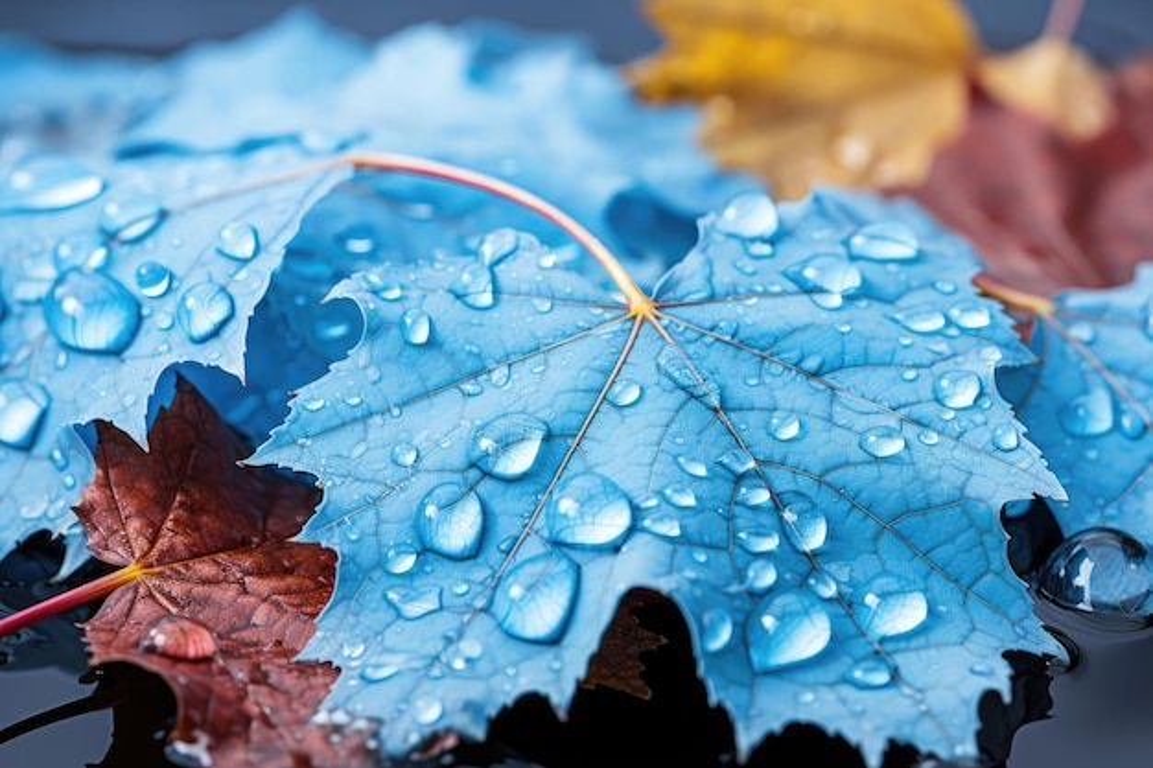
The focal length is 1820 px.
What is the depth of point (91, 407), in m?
0.154
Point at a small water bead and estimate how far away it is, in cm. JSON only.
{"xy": [91, 312], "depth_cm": 15.9}
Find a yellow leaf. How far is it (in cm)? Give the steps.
Position in the image: (1052, 87)
Edges: (982, 59), (1113, 111)
Apparent size = sqrt((1113 - 982)**2 + (111 - 59)**2) = 141 px
Actual size ~ 1.8 cm
Depth = focal length * actual size / apparent size = 1820 * 1.8 / 141 = 23.2 cm
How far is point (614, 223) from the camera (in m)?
0.191
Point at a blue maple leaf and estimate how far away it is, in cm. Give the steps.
Position in the image: (678, 474)
Edges: (253, 457), (1043, 468)
Apparent size = sqrt((1043 - 253)**2 + (468 - 457)**2) = 790 px
Actual size ~ 6.2 cm
Depth = focal length * actual size / apparent size = 1820 * 6.2 / 790 = 14.3 cm
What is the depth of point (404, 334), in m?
0.148
